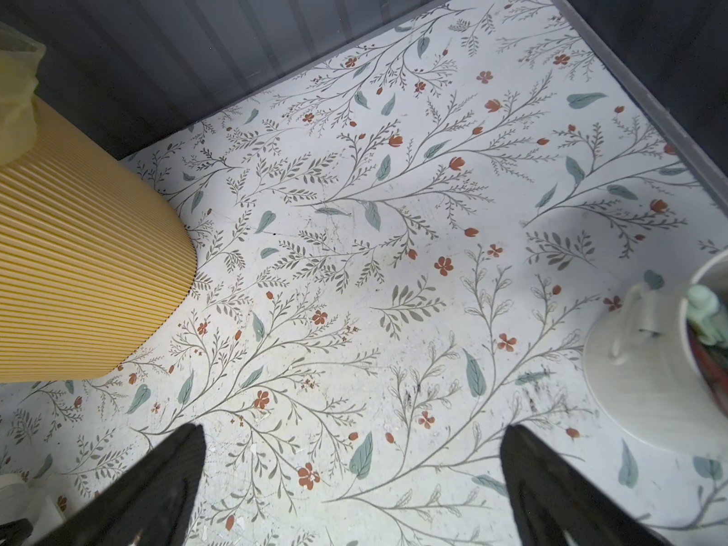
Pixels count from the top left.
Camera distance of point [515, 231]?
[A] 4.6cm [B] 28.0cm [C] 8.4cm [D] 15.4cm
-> [B] 28.0cm
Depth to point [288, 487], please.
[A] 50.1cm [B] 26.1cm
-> [B] 26.1cm
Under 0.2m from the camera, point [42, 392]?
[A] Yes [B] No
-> [B] No
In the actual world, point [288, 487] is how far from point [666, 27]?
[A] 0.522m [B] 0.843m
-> [A] 0.522m
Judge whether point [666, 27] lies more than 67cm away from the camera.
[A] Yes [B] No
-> [B] No
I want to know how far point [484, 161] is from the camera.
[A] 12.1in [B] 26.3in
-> [A] 12.1in
